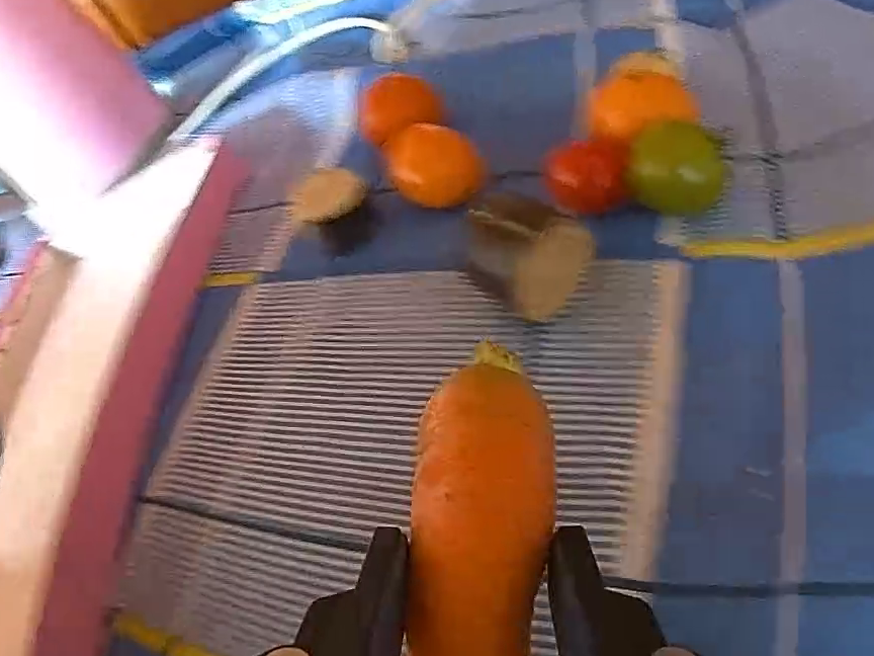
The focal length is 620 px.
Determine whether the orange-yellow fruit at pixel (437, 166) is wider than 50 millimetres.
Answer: No.
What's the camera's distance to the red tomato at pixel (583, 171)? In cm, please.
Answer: About 20.4 centimetres from the camera.
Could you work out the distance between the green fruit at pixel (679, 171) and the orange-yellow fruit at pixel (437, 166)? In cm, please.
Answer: 9.3 centimetres
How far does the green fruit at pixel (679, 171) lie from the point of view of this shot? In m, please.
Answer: 0.185 metres.
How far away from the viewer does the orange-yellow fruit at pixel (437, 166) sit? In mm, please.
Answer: It's about 229 millimetres away.
